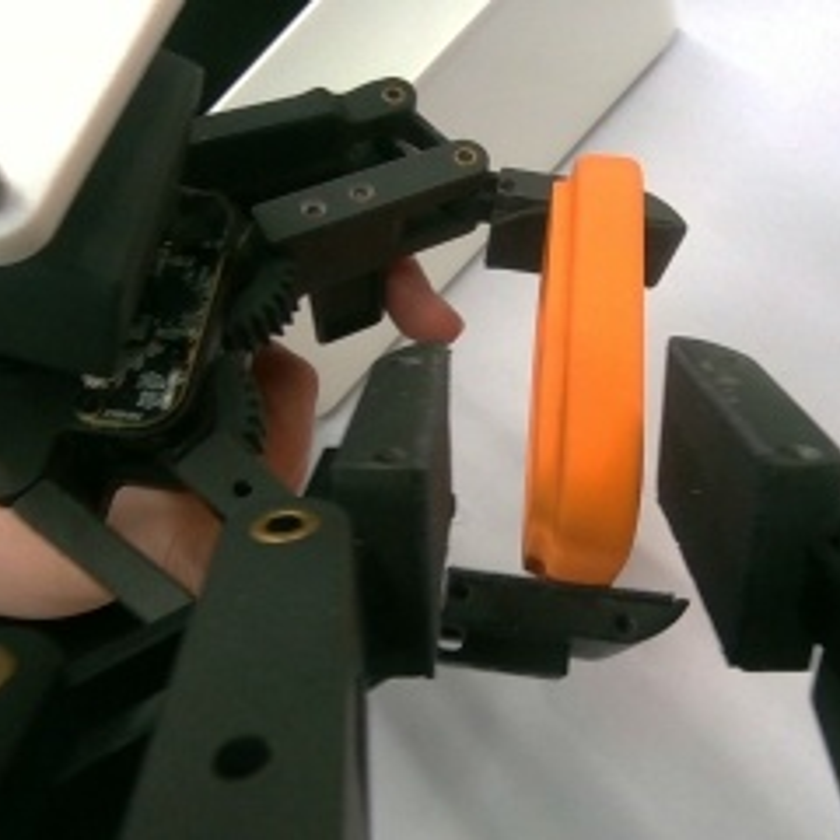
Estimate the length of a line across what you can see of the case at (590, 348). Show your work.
Actual size ≈ 7.2 cm
Opposite edges: (578, 583), (601, 156)
Size in the image = sqrt((601 - 578)^2 + (583 - 156)^2) = 428 px
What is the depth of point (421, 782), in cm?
27.3
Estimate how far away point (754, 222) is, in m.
0.309
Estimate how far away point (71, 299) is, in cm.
10.8
